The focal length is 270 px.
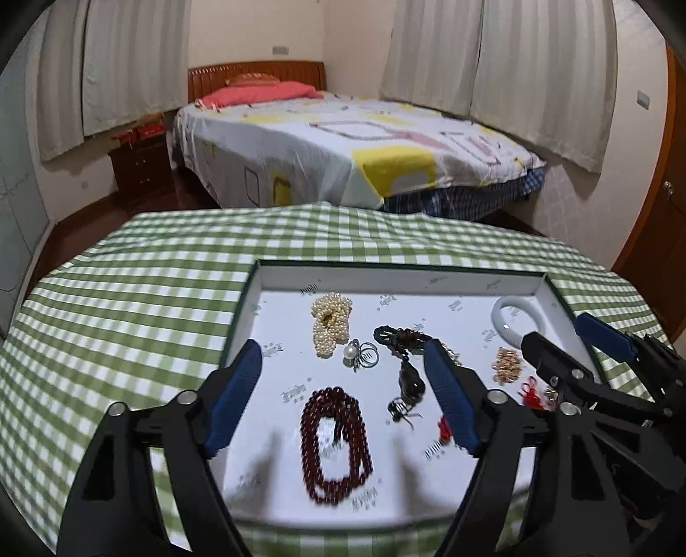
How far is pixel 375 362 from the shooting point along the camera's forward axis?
0.670 feet

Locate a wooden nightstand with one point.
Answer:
[140,165]

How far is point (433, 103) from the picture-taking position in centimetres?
145.5

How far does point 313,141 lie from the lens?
470 mm

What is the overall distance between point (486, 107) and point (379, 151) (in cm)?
140.0

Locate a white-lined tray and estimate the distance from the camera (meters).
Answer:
[430,280], 0.258 meters

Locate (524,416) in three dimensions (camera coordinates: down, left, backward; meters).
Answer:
(0.047, -0.061, -0.066)

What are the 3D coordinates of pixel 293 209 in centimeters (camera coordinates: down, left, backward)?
(-10.5, 7.6, -39.3)

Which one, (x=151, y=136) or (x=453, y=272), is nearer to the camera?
(x=453, y=272)

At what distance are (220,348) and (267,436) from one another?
8.7 centimetres

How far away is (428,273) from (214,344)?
0.209 metres

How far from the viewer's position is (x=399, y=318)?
0.241 meters

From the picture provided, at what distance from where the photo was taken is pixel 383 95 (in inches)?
68.78

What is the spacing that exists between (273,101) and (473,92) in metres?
1.366

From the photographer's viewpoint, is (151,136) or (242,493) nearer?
(242,493)

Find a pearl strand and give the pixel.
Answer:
(330, 322)

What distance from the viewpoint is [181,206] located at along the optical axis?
1.443 metres

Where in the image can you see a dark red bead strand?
[335,437]

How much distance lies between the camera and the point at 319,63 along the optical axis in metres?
2.064

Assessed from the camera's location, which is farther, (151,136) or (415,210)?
(151,136)

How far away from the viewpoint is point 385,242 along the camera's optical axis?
324mm

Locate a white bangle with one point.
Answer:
(516, 316)

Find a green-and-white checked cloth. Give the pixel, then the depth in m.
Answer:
(149,299), 0.235 m
